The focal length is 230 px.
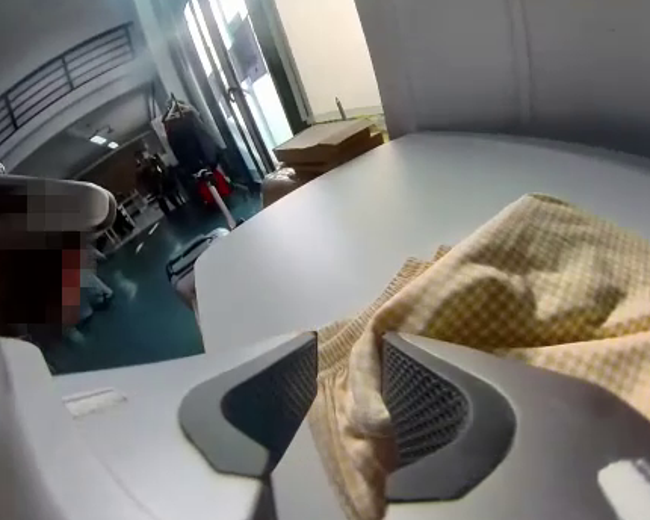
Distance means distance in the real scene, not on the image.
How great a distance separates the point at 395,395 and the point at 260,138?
2.166 metres

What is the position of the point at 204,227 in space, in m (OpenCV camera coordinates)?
(-1.450, -0.355, 2.600)

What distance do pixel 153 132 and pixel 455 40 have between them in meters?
4.242

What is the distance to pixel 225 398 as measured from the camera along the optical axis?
0.199 ft

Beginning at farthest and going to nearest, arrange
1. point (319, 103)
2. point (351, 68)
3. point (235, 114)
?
1. point (235, 114)
2. point (319, 103)
3. point (351, 68)

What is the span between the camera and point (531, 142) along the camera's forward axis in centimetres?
27.9

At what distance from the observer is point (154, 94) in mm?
2465

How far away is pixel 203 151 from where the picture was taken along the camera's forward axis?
254.0 centimetres

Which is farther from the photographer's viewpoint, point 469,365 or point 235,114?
point 235,114

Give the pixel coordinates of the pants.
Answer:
[596, 294]

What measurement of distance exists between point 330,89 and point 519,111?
973mm

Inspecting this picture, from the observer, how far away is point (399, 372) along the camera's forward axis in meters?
0.091

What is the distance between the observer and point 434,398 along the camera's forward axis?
68 mm

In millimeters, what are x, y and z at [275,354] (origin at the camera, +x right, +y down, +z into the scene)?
(-19, 36, 85)

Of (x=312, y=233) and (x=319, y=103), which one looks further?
(x=319, y=103)

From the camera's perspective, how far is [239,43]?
1186mm

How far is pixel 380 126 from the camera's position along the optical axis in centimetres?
55.8

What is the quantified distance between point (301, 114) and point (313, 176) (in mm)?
999
